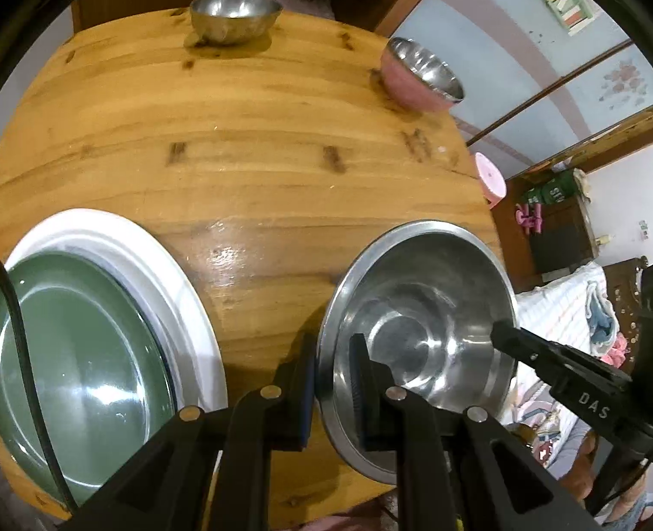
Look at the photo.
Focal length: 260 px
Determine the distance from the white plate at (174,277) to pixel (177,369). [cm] Around 5.5 cm.
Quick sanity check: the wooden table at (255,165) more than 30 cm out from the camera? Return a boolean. False
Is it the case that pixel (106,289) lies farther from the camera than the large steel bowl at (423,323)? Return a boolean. False
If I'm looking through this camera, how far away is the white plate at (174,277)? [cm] It's 14.1 cm away.
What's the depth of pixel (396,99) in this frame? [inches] Somewhere near 11.2 in.
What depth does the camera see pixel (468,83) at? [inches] Looks like 27.7 in.
